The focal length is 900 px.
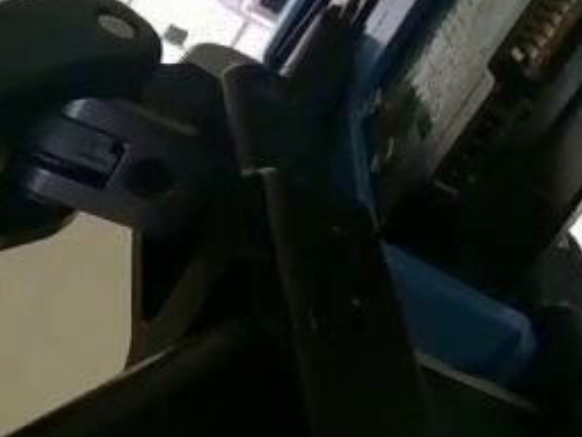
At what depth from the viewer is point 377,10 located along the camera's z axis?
0.491ft

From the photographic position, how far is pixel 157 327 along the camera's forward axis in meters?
0.105

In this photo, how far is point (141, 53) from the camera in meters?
0.111

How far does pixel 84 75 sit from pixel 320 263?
3.7cm

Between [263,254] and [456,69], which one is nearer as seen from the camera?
[263,254]

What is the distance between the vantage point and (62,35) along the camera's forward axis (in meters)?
0.105

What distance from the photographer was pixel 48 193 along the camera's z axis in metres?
0.108

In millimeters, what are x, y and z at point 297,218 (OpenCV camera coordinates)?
(1, 0, 94)

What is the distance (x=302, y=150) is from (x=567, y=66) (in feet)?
0.115

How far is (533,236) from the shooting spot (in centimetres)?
11.6

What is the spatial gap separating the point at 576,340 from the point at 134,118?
0.057 metres

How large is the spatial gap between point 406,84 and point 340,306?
0.055m

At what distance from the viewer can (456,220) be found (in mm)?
118

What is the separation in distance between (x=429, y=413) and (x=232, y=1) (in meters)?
0.255

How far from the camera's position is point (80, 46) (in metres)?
0.105

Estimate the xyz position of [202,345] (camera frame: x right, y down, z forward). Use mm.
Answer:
(-8, 12, 86)

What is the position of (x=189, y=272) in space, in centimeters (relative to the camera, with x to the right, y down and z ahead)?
(-1.1, 0.6, 10.5)

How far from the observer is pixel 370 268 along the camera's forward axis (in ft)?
0.303
